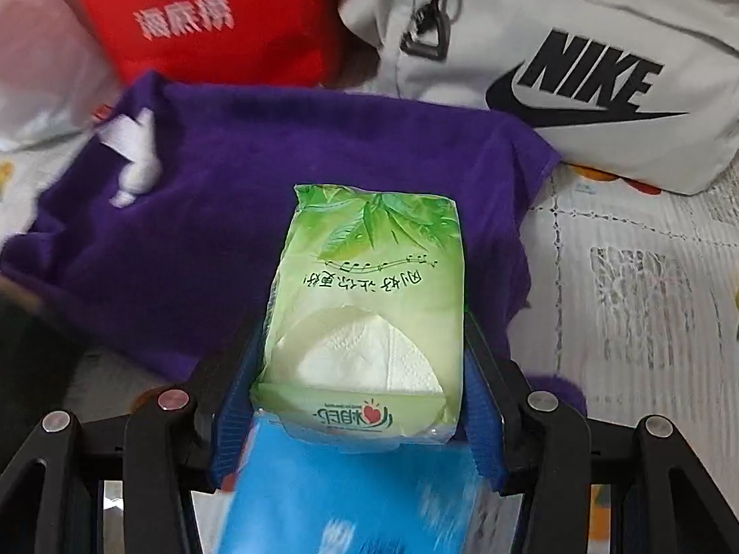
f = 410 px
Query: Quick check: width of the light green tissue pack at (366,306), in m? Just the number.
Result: 0.051
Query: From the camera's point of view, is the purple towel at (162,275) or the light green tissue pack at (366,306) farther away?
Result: purple towel
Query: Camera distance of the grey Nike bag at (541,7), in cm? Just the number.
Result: 20.9
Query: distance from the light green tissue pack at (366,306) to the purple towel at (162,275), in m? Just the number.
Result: 0.194
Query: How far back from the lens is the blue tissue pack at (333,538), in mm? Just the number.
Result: 108
